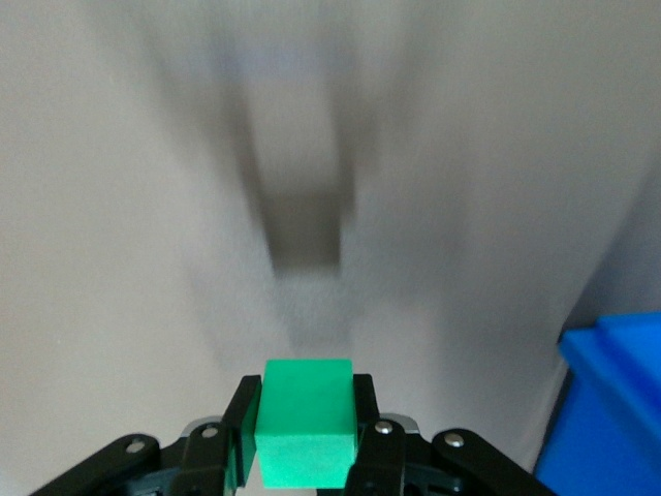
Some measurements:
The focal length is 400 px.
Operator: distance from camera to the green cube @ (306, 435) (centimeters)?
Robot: 13.9 cm.
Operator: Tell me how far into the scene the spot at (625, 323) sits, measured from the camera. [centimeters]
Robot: 26.0 cm.
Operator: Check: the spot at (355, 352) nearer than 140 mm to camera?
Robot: No.
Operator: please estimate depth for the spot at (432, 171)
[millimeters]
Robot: 200 mm.
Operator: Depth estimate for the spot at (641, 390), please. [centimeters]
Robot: 22.2 cm.
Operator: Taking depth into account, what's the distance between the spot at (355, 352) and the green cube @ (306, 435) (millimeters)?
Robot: 125 mm.
